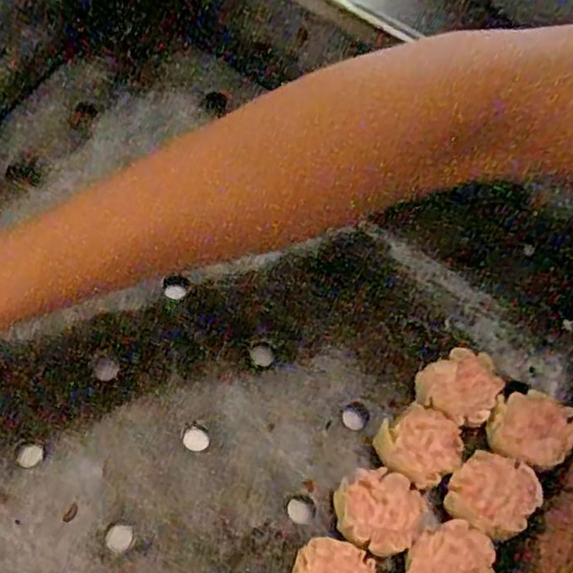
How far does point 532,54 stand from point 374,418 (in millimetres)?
193

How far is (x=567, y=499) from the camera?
1.070 feet

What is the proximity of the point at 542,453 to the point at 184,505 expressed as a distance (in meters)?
0.191

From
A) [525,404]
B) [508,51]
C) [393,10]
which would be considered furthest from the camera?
[393,10]

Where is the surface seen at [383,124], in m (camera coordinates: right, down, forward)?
(0.045, -0.077, 0.329)

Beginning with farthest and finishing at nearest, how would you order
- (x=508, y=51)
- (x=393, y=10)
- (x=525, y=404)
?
(x=393, y=10), (x=525, y=404), (x=508, y=51)

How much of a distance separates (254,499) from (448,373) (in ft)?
0.424

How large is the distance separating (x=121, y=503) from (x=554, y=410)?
0.786ft

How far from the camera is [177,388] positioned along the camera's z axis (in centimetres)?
35.1

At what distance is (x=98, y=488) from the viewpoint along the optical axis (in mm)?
313

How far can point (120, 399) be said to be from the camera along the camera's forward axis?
0.342 m

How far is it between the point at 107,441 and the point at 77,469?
0.022 metres

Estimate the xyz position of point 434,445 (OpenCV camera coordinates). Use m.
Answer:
(0.075, 0.086, 0.329)

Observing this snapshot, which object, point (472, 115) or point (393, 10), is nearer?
point (472, 115)

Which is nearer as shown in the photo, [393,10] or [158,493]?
[158,493]

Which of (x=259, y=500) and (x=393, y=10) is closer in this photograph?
(x=259, y=500)

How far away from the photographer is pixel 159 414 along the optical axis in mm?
342

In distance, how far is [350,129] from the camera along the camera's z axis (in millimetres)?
331

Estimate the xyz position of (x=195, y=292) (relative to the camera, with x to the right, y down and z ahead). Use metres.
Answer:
(-0.058, 0.006, 0.376)

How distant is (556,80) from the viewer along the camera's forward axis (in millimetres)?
301

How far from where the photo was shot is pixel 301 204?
1.196ft

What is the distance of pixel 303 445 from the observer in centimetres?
34.6

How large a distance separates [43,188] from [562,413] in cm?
33.8
